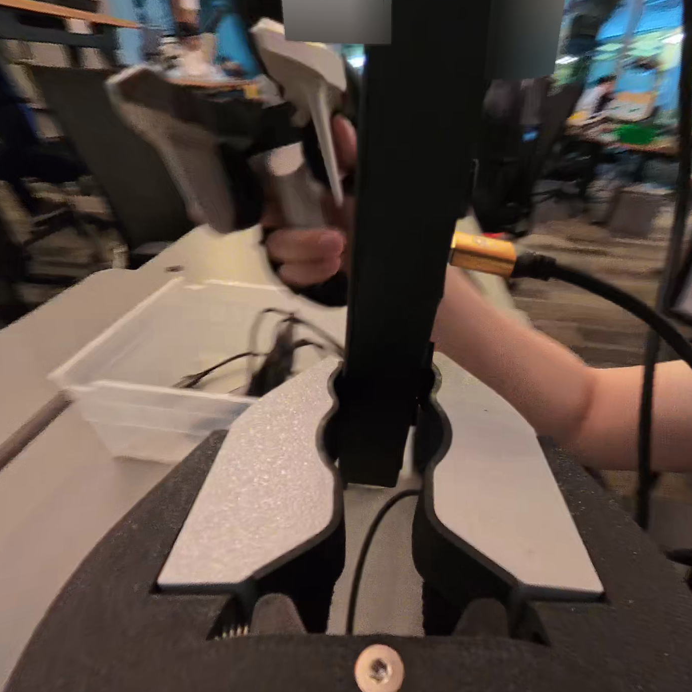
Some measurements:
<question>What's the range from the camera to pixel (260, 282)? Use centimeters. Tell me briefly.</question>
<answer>Maybe 83.7cm.</answer>
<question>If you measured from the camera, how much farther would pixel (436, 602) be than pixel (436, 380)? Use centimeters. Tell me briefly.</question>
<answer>16.8cm more distance.</answer>
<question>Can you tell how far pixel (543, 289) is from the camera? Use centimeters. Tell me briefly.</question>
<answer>Somewhere near 257.8cm.</answer>
